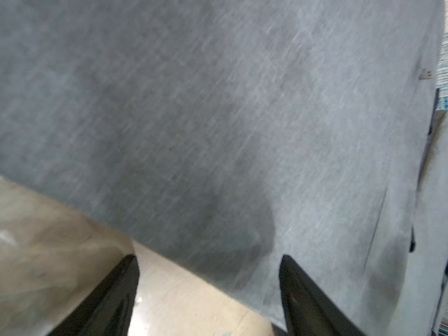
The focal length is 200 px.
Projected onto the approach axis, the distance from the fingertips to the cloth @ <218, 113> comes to 2 cm.
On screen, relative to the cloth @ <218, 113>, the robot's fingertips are lower.
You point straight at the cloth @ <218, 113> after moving 0 cm to the right and 6 cm up.
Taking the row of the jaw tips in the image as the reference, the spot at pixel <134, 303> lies below it.
